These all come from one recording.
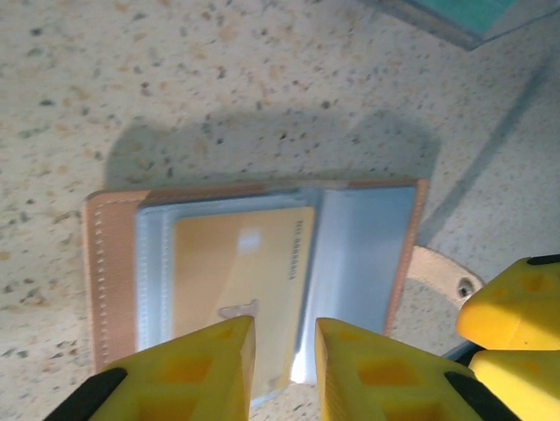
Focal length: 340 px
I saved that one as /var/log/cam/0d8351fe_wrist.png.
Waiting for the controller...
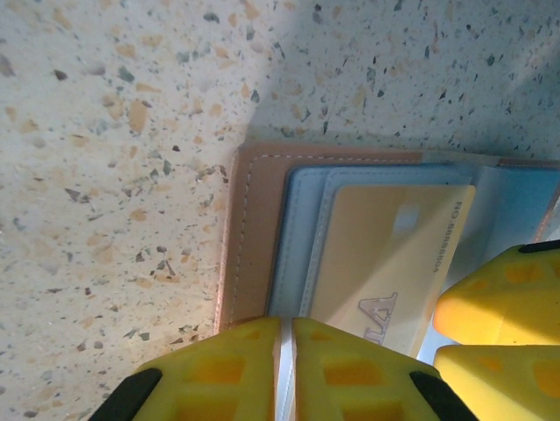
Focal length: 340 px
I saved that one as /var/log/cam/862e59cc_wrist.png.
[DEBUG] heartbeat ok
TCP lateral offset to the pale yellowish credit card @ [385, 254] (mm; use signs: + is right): 29
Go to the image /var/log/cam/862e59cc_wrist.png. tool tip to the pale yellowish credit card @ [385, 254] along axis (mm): 15
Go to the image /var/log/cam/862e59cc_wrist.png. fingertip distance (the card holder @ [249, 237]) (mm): 31
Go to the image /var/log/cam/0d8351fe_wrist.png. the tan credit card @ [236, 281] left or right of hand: left
